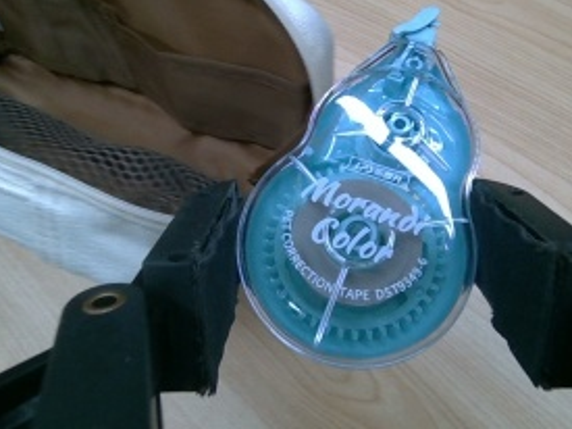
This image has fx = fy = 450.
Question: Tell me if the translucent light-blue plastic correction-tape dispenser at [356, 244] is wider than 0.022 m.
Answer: yep

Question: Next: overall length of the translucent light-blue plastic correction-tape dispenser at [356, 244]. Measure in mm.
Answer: 58 mm

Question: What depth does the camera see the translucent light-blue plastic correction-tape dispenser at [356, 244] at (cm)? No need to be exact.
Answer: 8 cm

